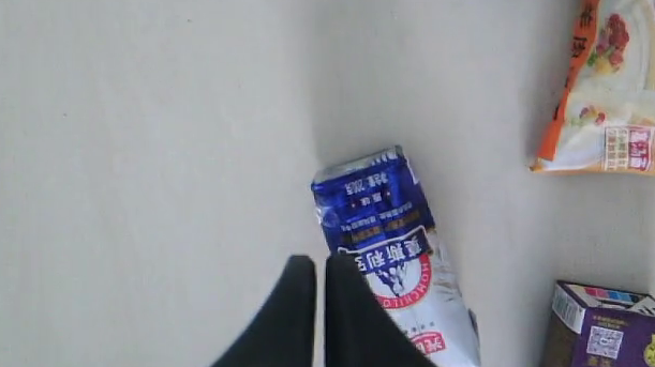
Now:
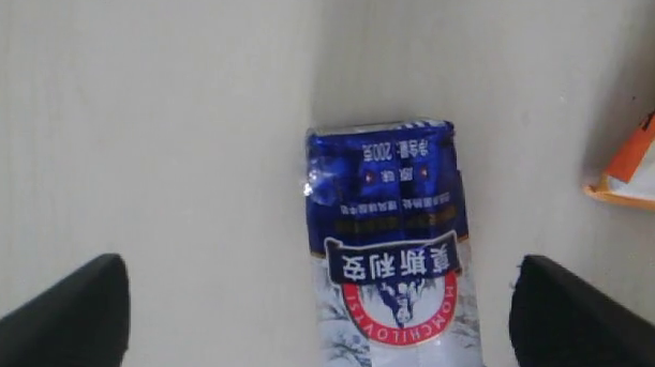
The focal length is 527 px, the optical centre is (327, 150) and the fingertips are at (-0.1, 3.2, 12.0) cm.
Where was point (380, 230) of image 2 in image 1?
[369, 237]
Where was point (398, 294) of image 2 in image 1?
[390, 275]
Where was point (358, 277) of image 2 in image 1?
[362, 269]
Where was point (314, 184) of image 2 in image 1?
[321, 214]
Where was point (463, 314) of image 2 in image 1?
[439, 279]
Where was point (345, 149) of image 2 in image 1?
[334, 189]
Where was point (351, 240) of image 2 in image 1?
[352, 246]
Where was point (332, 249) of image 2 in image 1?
[343, 254]
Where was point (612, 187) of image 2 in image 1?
[543, 165]
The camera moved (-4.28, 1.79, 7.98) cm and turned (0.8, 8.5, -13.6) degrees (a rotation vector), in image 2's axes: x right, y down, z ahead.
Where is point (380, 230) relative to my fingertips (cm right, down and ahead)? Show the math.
Same point in image 1: (369, 237)
Lens distortion: small
Without the rotation = (369, 237) rotated by (-0.8, -8.5, 13.6) degrees = (269, 243)
Shift in x = 269 - 380 = -111 px
Pixels from centre = 269 - 327 = -58 px
Depth = (focal length * move right - pixels from centre * move ahead) / shift = (527 * (-4.28) - (-58) * 7.98) / (-111) = (-2255.56 - (-462.84)) / (-111) = -1792.72 / (-111) = 16.2 cm
Right of the camera = (x - centre x) * depth / focal length = (380 - 327) * 16.2 / 527 = 1.6 cm
Down from the camera = (y - centre y) * depth / focal length = (230 - 150) * 16.2 / 527 = 2.5 cm
Offset = (right, down, depth) - fingertips = (1.6, 2.5, 16.2) - (-0.1, 3.2, 12.0) = (1.7, -0.7, 4.2) cm
Would closing now pinch that exact spot? no
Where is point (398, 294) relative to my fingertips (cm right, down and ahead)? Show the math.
Same point in image 1: (390, 275)
Lens distortion: small
Without the rotation = (390, 275) rotated by (-0.8, -8.5, 13.6) degrees = (280, 285)
Shift in x = 280 - 398 = -118 px
Pixels from centre = 280 - 327 = -47 px
Depth = (focal length * move right - pixels from centre * move ahead) / shift = (527 * (-4.28) - (-47) * 7.98) / (-118) = (-2255.56 - (-375.06)) / (-118) = -1880.5 / (-118) = 15.9 cm
Right of the camera = (x - centre x) * depth / focal length = (398 - 327) * 15.9 / 527 = 2.1 cm
Down from the camera = (y - centre y) * depth / focal length = (294 - 150) * 15.9 / 527 = 4.3 cm
Offset = (right, down, depth) - fingertips = (2.1, 4.3, 15.9) - (-0.1, 3.2, 12.0) = (2.2, 1.1, 3.9) cm
Would closing now pinch that exact spot? no
